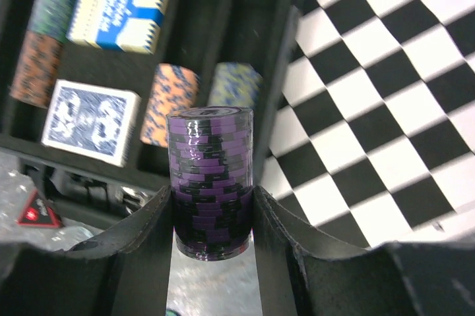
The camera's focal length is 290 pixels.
width of the blue-backed card deck at (89, 125) in scene:
7 centimetres.
